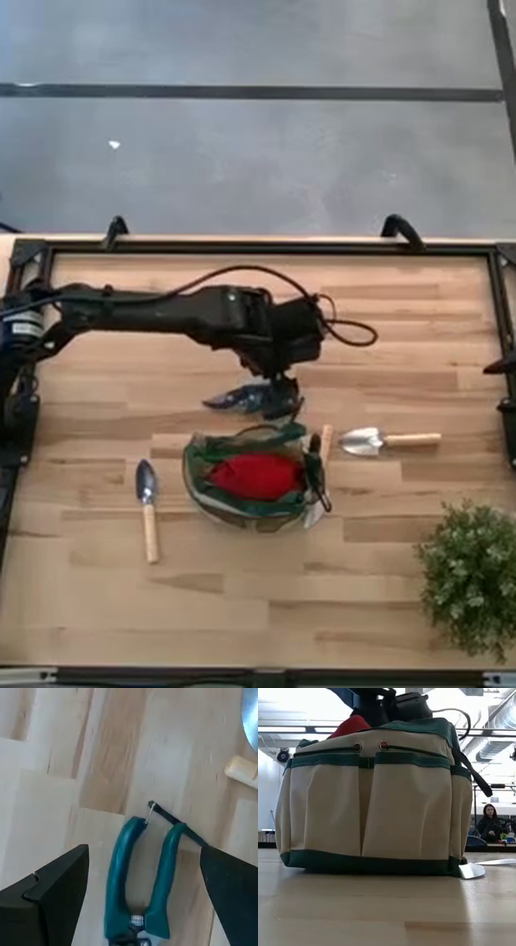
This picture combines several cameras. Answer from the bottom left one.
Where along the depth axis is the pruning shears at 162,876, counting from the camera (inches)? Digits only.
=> 6.9
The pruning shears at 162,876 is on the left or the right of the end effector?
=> right
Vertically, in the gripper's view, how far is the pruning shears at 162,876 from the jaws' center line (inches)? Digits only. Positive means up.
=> -1.8
